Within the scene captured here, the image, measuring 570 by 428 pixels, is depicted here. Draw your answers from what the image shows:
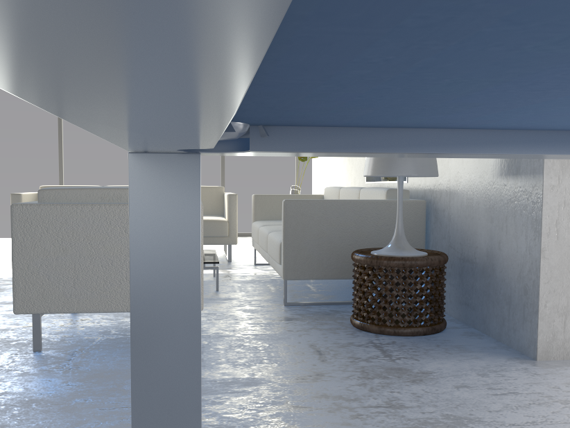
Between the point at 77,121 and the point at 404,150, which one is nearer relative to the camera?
the point at 77,121

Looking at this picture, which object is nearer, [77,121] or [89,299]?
[77,121]

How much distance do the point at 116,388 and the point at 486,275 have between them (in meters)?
1.69

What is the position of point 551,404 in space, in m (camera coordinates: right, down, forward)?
(0.82, 0.59, 1.90)

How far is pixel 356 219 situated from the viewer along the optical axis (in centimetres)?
338

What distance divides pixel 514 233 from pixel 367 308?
2.37 ft

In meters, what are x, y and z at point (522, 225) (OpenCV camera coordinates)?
(0.95, 0.05, 2.49)

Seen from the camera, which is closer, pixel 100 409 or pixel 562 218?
pixel 100 409

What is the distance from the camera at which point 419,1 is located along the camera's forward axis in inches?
11.0

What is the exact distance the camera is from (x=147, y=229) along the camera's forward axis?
88 cm

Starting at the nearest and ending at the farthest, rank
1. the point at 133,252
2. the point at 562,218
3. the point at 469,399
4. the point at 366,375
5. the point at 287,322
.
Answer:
the point at 133,252 → the point at 469,399 → the point at 366,375 → the point at 562,218 → the point at 287,322

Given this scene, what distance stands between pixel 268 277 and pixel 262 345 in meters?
1.87

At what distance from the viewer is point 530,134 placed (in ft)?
3.01

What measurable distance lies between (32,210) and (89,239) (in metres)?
0.25

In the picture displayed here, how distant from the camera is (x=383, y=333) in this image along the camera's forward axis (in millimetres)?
2756

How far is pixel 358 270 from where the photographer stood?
288 cm

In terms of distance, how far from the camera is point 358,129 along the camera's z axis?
88cm

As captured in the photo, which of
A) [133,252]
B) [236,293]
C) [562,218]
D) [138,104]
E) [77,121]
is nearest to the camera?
[138,104]

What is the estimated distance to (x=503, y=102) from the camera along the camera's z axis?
61cm

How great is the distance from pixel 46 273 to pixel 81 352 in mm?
344

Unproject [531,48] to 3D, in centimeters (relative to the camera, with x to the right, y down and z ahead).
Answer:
(15, -10, 37)

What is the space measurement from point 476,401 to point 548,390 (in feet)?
0.96

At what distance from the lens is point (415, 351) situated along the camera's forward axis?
2495 mm
